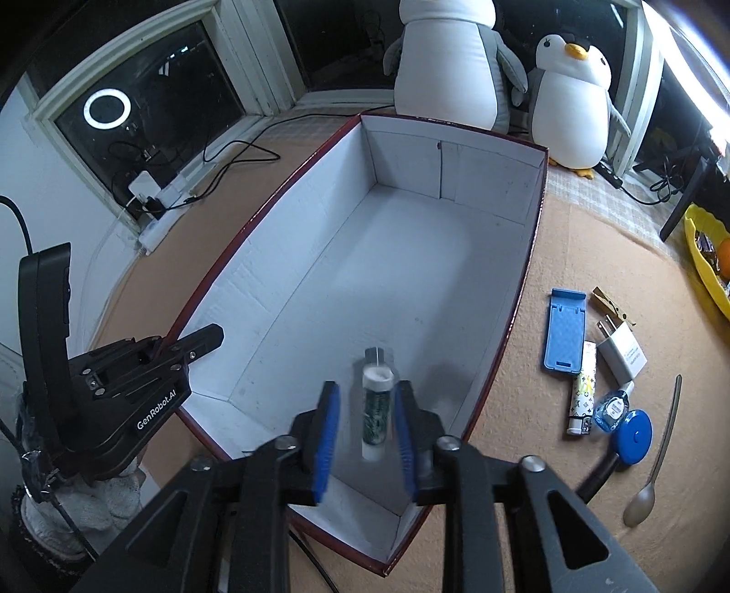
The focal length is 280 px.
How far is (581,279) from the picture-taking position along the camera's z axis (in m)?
0.223

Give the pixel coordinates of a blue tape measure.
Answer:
(634,438)

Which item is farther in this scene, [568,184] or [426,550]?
[568,184]

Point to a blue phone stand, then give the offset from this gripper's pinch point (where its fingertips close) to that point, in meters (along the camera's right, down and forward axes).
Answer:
(566, 333), offset (0.172, -0.022, 0.069)

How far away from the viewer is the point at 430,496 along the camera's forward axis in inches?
2.56

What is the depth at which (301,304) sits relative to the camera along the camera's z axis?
0.264 meters

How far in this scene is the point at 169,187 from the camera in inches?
14.30

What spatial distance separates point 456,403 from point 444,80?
14.86 inches

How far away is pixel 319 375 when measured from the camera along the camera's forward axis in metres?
0.232

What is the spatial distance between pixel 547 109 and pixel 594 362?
317 millimetres

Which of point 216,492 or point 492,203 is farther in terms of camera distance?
point 492,203

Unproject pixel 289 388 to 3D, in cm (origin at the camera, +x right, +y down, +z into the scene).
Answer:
(-6.6, 6.2, 23.1)

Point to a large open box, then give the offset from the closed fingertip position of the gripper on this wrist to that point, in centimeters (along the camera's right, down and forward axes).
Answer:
[456, 169], offset (9.1, -18.5, 11.6)

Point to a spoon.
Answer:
[641,506]

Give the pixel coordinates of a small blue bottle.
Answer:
(612,411)

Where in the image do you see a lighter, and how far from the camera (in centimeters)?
(582, 388), 17.4 centimeters

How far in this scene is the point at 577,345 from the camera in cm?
19.0

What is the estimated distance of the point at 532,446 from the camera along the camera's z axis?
0.175 metres

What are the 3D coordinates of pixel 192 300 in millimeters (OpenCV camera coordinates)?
(-119, -11, 167)

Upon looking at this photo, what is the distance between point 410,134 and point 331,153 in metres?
0.082

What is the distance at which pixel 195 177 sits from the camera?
0.440 m

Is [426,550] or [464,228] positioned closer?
[426,550]

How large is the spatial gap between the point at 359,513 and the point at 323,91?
2.369 ft
